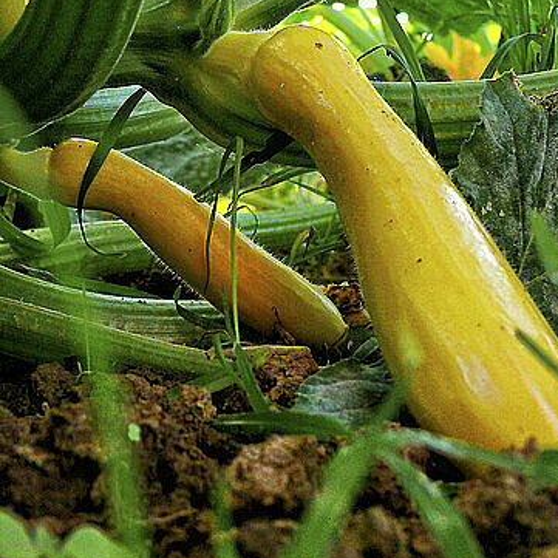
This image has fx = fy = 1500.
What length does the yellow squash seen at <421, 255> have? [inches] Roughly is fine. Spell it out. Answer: Seven inches
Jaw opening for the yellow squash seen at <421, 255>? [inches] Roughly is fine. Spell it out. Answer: Two inches
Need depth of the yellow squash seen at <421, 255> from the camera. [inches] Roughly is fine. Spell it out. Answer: Twenty-one inches
